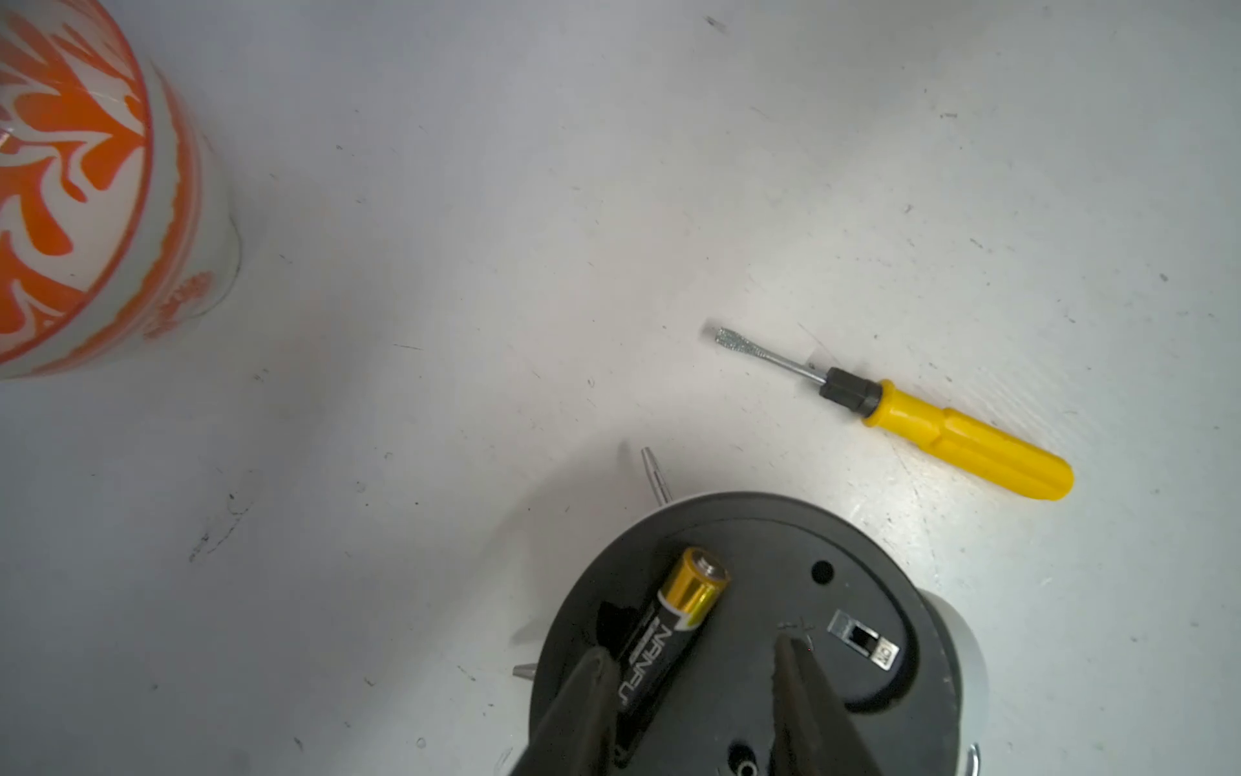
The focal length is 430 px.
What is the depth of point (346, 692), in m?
0.170
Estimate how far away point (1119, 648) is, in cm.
17.3
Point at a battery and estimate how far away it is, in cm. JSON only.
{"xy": [666, 628], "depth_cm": 13.1}
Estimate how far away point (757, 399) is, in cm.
17.6
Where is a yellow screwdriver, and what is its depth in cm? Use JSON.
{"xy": [967, 443], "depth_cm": 16.7}
